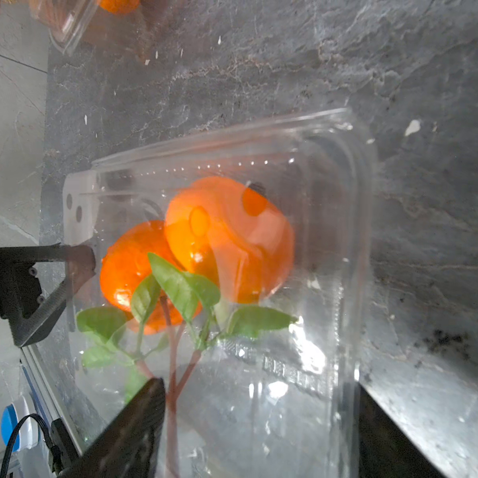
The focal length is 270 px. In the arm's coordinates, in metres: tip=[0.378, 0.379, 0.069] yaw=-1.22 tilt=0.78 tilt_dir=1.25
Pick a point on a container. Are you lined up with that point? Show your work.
Container: pixel (298, 371)
Where the gripper would land, going straight down: (320, 345)
Error right in the image ≈ -0.012 m
Error up in the image ≈ -0.015 m
Image right, in the arm's axes = (cos(yaw), sin(yaw)) = (cos(-1.22), sin(-1.22)) = (0.344, -0.939)
Image up, in the arm's axes = (-sin(yaw), cos(yaw)) = (0.939, 0.344)
Move = error right × image right + error up × image up = -0.012 × (0.344, -0.939) + (-0.015) × (0.939, 0.344) = (-0.018, 0.006) m
Goal = tip + move = (0.378, 0.379) + (-0.018, 0.006) = (0.360, 0.385) m
Length of the move = √((-0.018)² + 0.006²) = 0.019 m
Lined up (within 0.02 m)? 0.019 < 0.02, so yes
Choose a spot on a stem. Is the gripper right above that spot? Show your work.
Stem: pixel (171, 419)
Where the gripper would land, going straight down: (320, 345)
Error right in the image ≈ -0.017 m
Error up in the image ≈ -0.003 m
Image right, in the arm's axes = (cos(yaw), sin(yaw)) = (cos(-1.22), sin(-1.22)) = (0.344, -0.939)
Image up, in the arm's axes = (-sin(yaw), cos(yaw)) = (0.939, 0.344)
Move = error right × image right + error up × image up = -0.017 × (0.344, -0.939) + (-0.003) × (0.939, 0.344) = (-0.009, 0.015) m
Goal = tip + move = (0.378, 0.379) + (-0.009, 0.015) = (0.369, 0.394) m
Length of the move = √((-0.009)² + 0.015²) = 0.017 m
Lined up (within 0.02 m)? 0.017 < 0.02, so yes
